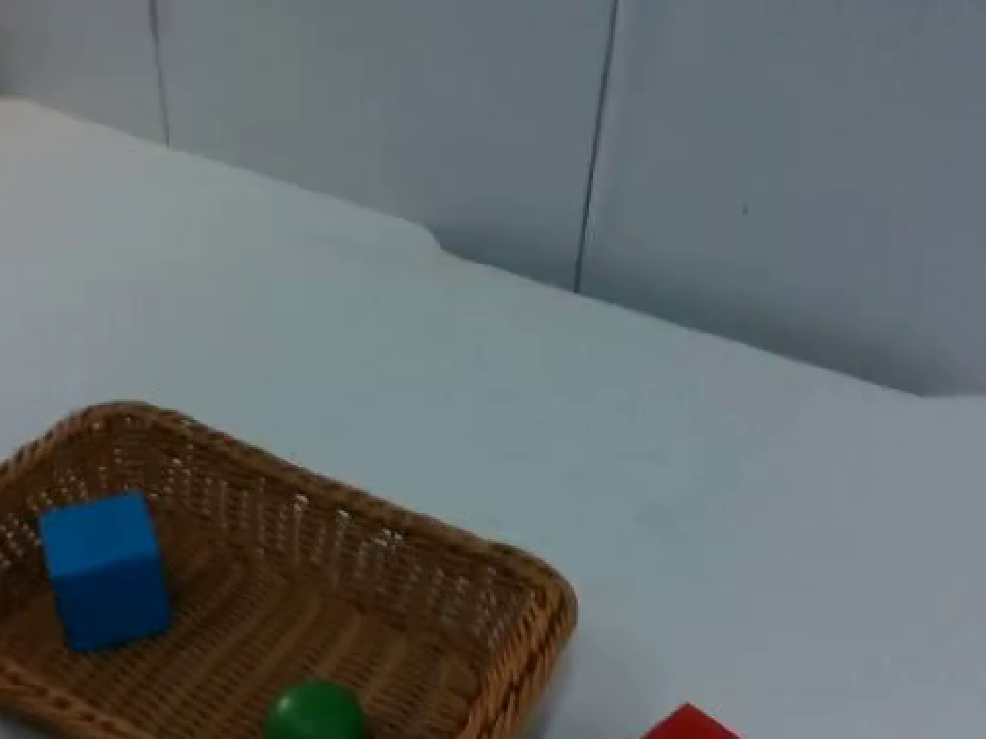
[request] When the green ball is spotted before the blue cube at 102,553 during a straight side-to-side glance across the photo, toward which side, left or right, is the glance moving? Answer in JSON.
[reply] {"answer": "left"}
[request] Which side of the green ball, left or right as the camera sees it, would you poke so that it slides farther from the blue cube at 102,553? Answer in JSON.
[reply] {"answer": "left"}
